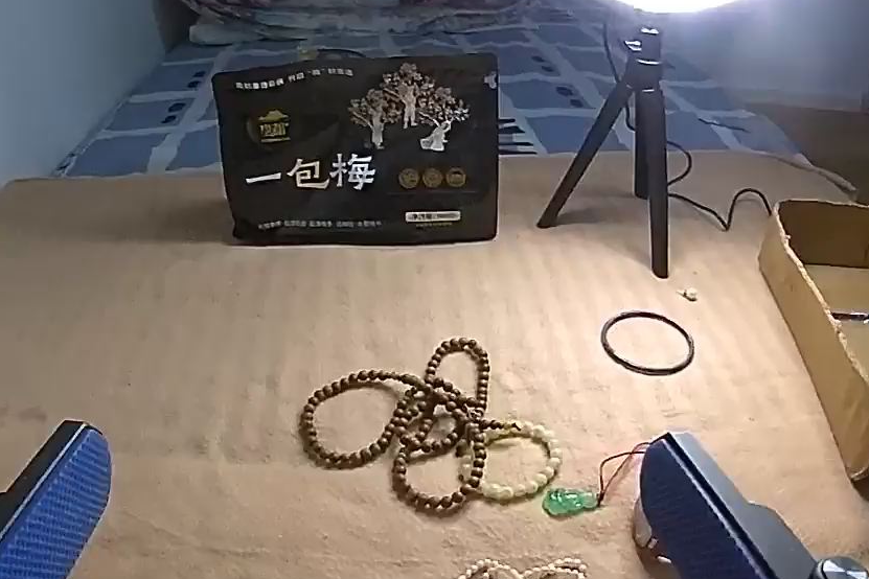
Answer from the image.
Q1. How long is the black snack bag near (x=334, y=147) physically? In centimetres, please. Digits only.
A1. 23.5

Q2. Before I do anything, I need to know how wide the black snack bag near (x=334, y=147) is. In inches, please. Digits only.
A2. 6.3

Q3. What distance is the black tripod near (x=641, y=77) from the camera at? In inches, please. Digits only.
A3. 19.3

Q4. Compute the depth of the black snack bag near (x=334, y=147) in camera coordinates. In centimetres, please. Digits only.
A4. 54.7

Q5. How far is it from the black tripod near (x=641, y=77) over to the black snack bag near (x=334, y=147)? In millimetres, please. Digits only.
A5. 268

